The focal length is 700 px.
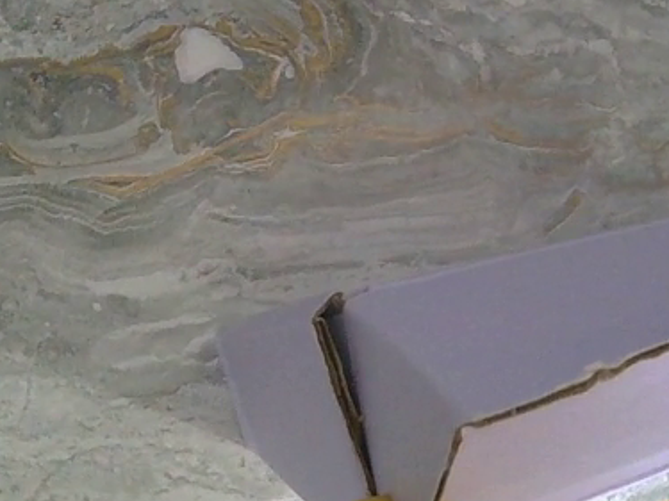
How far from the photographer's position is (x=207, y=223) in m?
0.234

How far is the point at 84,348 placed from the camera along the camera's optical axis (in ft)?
0.719

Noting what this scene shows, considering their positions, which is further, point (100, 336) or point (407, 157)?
point (407, 157)

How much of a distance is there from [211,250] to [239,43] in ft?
0.235

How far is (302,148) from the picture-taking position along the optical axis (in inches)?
9.72

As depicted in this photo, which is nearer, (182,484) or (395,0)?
(182,484)

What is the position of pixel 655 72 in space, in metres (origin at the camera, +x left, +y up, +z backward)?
(-0.140, 0.078, -0.299)

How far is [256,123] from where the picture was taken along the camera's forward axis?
0.797 feet

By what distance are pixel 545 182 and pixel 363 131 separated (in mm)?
78

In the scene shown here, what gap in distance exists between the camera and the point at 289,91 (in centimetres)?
24.8

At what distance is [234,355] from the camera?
0.223 metres

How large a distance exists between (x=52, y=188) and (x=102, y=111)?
29mm

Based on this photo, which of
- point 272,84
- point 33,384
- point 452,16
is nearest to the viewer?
point 33,384

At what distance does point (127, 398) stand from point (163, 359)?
1.6cm

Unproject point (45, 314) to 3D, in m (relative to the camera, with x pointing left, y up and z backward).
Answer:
(0.087, -0.020, -0.217)

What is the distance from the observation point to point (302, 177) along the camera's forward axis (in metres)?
0.246

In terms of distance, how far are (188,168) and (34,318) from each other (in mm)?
66

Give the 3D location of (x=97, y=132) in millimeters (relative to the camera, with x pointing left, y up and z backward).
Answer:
(74, 37, -228)

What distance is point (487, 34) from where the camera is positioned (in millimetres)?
275

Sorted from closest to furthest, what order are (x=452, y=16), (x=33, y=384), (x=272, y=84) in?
(x=33, y=384) → (x=272, y=84) → (x=452, y=16)

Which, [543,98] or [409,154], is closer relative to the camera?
[409,154]

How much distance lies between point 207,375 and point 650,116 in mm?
213

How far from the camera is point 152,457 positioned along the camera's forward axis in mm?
221
